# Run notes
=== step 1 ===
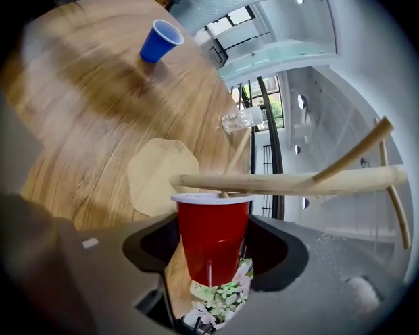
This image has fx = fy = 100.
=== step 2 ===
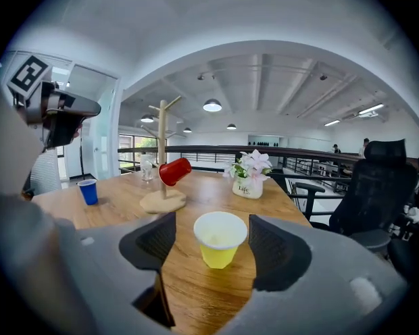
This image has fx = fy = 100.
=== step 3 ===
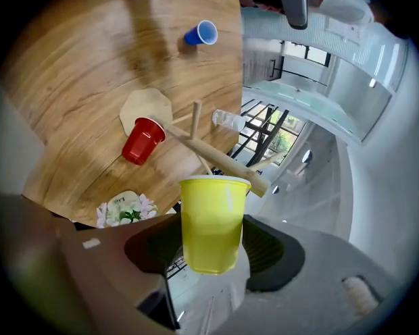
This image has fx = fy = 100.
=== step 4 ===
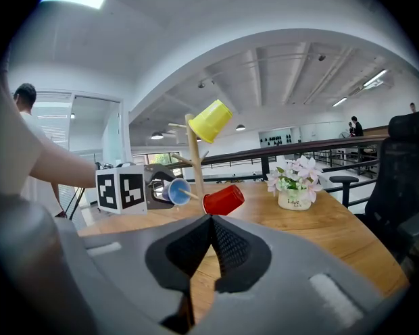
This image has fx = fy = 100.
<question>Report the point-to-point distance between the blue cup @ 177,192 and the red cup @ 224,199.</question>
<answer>Roughly 14.1cm.</answer>
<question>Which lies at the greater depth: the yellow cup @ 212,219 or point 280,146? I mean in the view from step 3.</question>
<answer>Point 280,146.</answer>
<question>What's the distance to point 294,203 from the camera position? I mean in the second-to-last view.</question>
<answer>Roughly 413.0cm.</answer>
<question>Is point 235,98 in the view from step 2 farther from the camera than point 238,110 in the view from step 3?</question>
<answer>Yep.</answer>
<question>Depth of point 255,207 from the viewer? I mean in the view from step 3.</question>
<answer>Roughly 584.2cm.</answer>
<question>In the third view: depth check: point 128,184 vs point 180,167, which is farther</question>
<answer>Point 180,167.</answer>
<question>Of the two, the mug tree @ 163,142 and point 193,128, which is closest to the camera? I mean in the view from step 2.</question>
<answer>The mug tree @ 163,142.</answer>
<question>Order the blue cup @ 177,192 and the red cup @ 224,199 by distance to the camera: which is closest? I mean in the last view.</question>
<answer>The red cup.</answer>
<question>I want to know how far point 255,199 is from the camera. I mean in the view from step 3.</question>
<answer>Roughly 612.7cm.</answer>
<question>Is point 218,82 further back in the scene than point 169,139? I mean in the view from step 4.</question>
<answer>Nope.</answer>
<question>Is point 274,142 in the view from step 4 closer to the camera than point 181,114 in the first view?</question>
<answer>Nope.</answer>
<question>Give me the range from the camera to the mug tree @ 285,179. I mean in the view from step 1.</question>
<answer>Roughly 7.7cm.</answer>
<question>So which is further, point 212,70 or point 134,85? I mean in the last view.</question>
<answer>Point 212,70.</answer>
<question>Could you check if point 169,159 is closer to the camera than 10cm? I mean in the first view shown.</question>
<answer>Nope.</answer>
